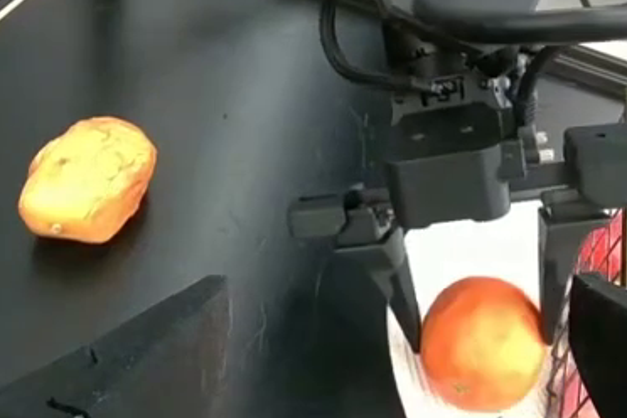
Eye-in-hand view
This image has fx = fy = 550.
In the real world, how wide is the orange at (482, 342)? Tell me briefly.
About 6.5 cm.
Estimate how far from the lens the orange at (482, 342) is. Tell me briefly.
Around 28.0 cm.
